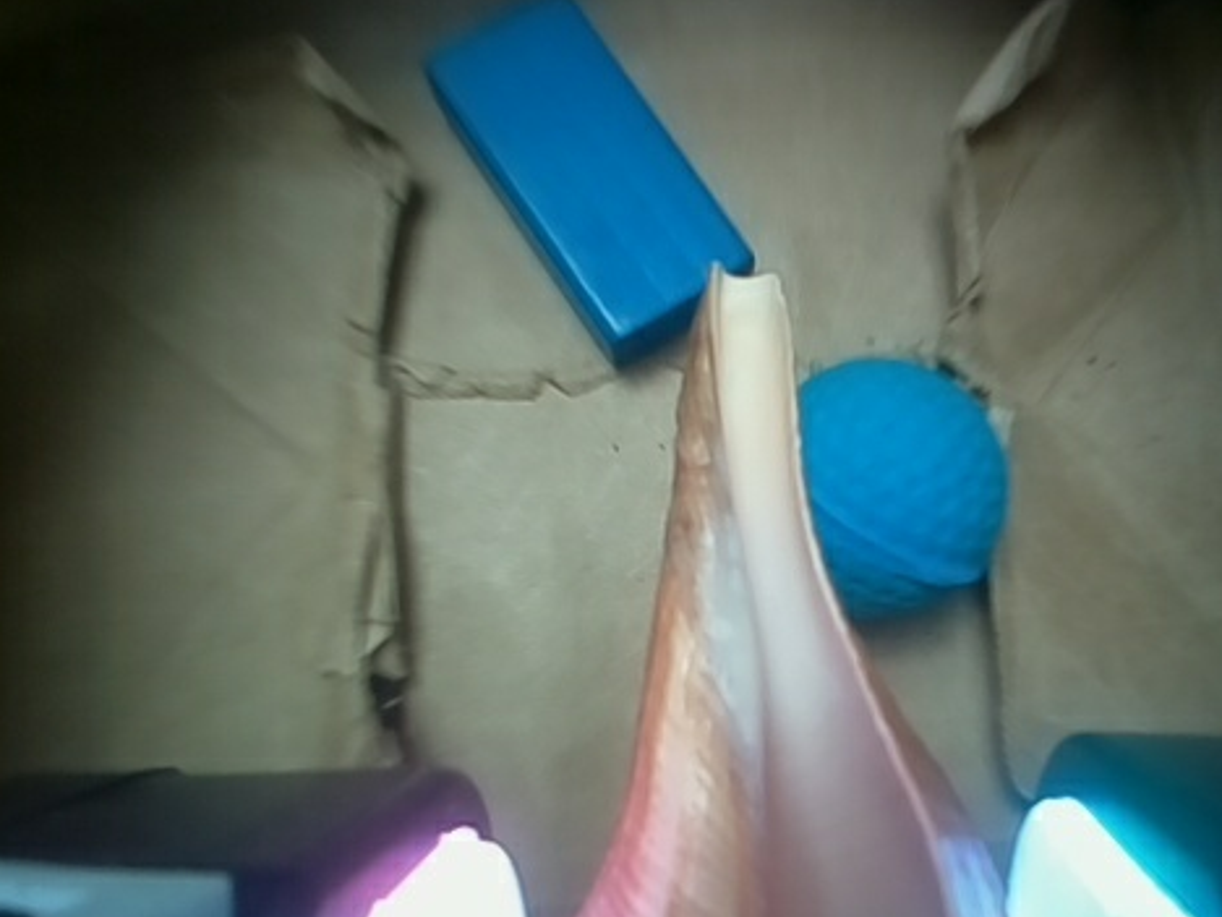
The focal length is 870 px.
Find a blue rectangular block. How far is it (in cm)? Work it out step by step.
Pixel: (552, 116)
Endpoints: (520, 219), (660, 122)
Span in pixels = sqrt((660 - 520)^2 + (219 - 122)^2) = 170 px
True span ≈ 2.9 cm
Depth = focal length * true span / span in pixels = 870 * 2.9 / 170 = 14.8 cm
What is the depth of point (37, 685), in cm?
13.9
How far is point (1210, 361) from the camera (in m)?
0.158
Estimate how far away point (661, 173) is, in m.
0.145
